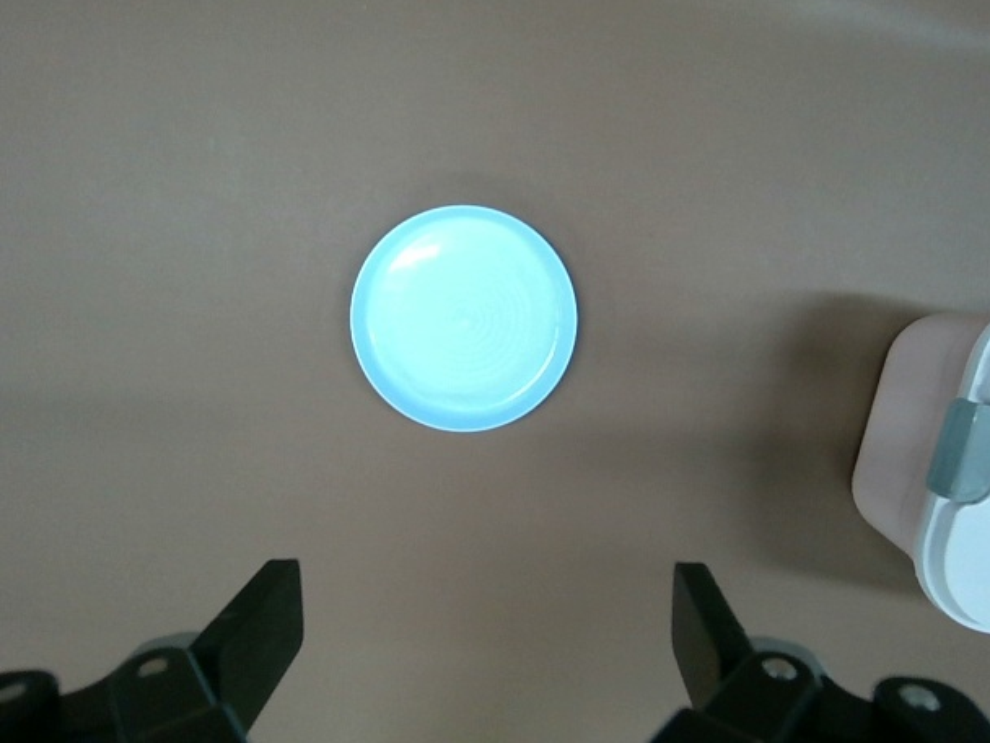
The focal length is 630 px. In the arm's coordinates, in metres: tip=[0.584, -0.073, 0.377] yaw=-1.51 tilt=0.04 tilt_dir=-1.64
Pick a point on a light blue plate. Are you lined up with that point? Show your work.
Light blue plate: pixel (464, 315)
Spot straight below the gripper: (498, 391)
Error right in the picture ≈ -0.027 m
Error up in the picture ≈ 0.066 m
Picture right, in the arm's axes = (cos(yaw), sin(yaw)) = (cos(-1.51), sin(-1.51)) = (0.061, -0.998)
Picture up, in the arm's axes = (-sin(yaw), cos(yaw)) = (0.998, 0.061)
Move = error right × picture right + error up × picture up = -0.027 × (0.061, -0.998) + 0.066 × (0.998, 0.061) = (0.064, 0.031) m
Goal = tip + move = (0.584, -0.073) + (0.064, 0.031) = (0.648, -0.042) m
Distance to move = √(0.064² + 0.031²) = 0.071 m
Lined up (within 0.02 m)? 0.071 ≥ 0.02, so no
